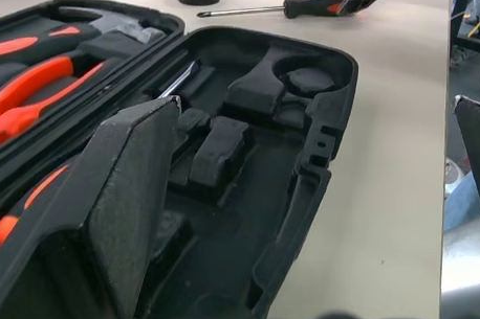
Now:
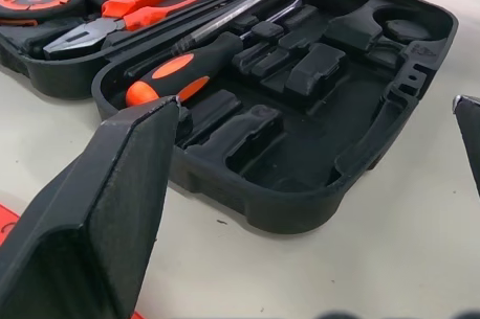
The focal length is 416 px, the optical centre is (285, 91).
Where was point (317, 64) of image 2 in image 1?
[219, 147]
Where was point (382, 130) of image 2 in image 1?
[298, 218]
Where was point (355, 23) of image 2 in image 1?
[256, 84]
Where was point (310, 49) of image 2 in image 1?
[212, 126]
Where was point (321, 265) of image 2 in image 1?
out of view
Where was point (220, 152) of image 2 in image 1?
hidden
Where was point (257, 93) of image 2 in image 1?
hidden
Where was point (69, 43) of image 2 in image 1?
out of view
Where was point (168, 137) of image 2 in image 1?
on the gripper
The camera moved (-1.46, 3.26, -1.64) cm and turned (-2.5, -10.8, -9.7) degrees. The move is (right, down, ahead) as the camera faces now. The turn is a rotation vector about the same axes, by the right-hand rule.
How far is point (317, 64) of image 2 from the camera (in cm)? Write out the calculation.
Match in image 1: (219, 147)
Lens distortion: small
Without the rotation = (219, 147) rotated by (2.5, 10.8, 9.7) degrees = (291, 123)
Shift in y = 123 - 64 = 59 px
Pixels from centre = 123 - 91 = 32 px
Depth = (focal length · move down - pixels from centre · move ahead) / shift = (416 · 3.26 - 32 · (-1.64)) / 59 = (1356.16 - (-52.48)) / 59 = 1408.64 / 59 = 23.9 cm
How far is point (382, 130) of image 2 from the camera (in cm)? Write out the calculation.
Match in image 1: (298, 218)
Lens distortion: small
Without the rotation = (298, 218) rotated by (2.5, 10.8, 9.7) degrees = (356, 208)
Shift in y = 208 - 130 = 78 px
Pixels from centre = 208 - 91 = 117 px
Depth = (focal length · move down - pixels from centre · move ahead) / shift = (416 · 3.26 - 117 · (-1.64)) / 78 = (1356.16 - (-191.88)) / 78 = 1548.04 / 78 = 19.8 cm
